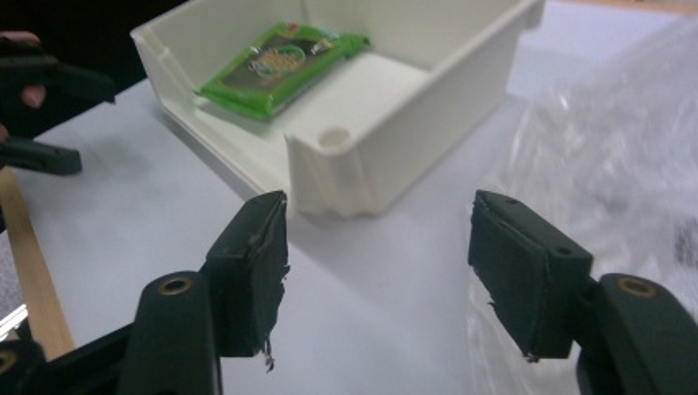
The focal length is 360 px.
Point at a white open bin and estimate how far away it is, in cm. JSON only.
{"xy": [346, 155], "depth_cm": 16.7}
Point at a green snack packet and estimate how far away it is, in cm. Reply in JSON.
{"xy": [275, 58], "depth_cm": 36.0}
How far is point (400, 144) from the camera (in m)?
0.199
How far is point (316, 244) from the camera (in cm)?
23.4
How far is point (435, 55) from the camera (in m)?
0.315
